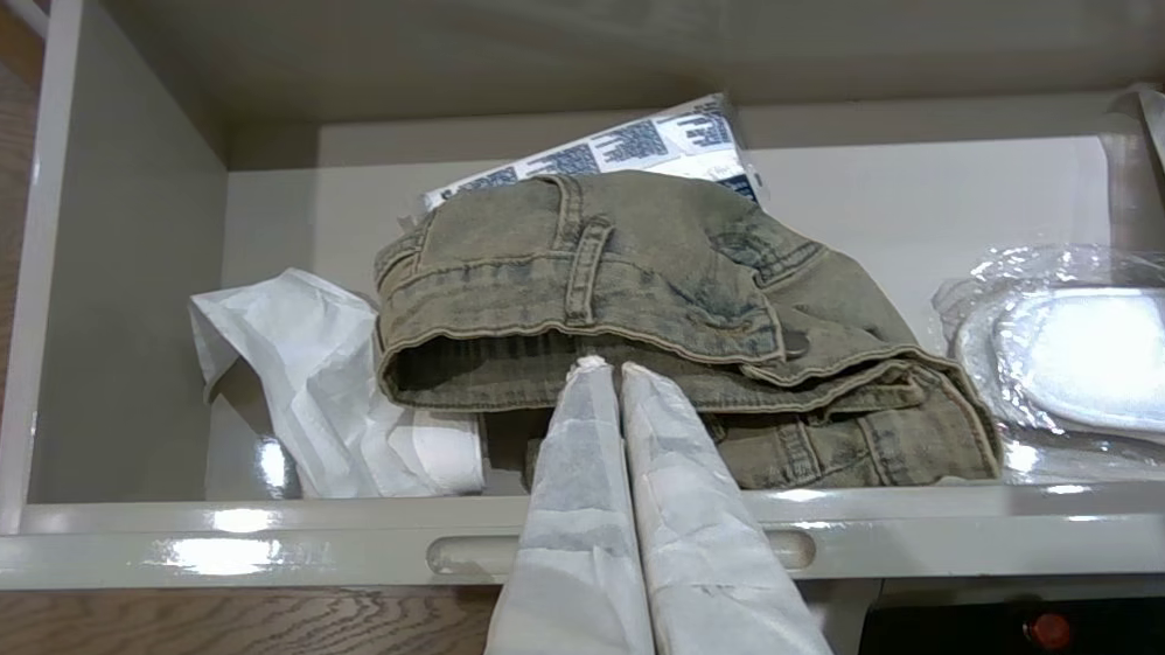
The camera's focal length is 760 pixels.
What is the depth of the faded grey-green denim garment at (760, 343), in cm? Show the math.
Real size ~ 28.0 cm
Endpoints: (383, 251), (980, 397)
Size in pixels = sqrt((980 - 383)**2 + (397 - 251)**2) = 615 px
Depth = focal length * real size / size in pixels = 760 * 28.0 / 615 = 34.6 cm
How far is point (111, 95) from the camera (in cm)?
38.8
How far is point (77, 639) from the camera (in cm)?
85.7
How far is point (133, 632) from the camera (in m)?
0.855
